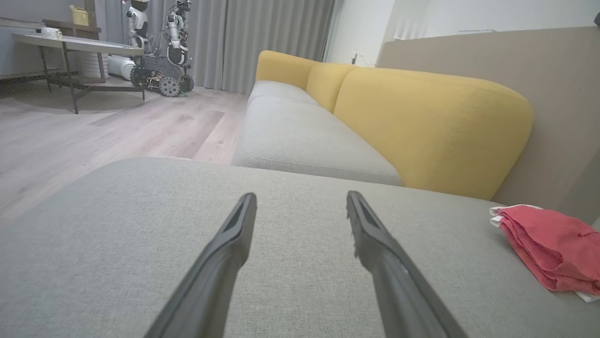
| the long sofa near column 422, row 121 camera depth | 0.77 m |
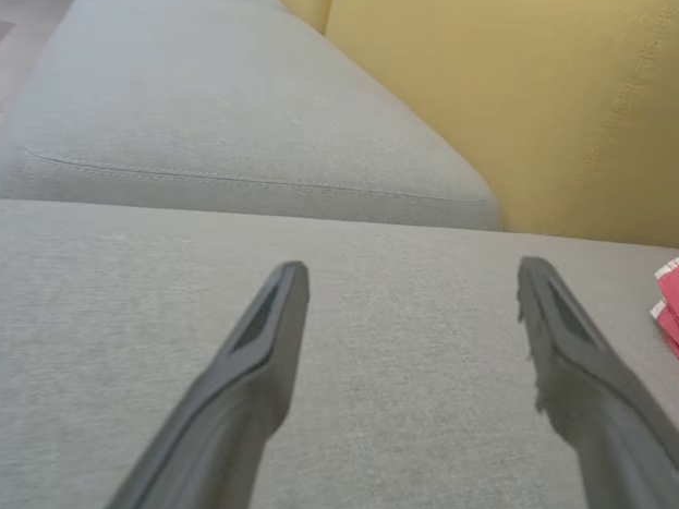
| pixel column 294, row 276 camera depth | 0.10 m |
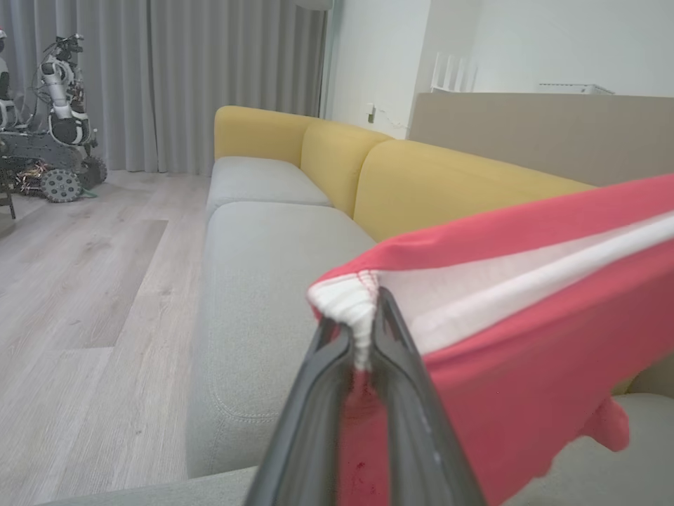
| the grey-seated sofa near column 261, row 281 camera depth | 0.80 m |
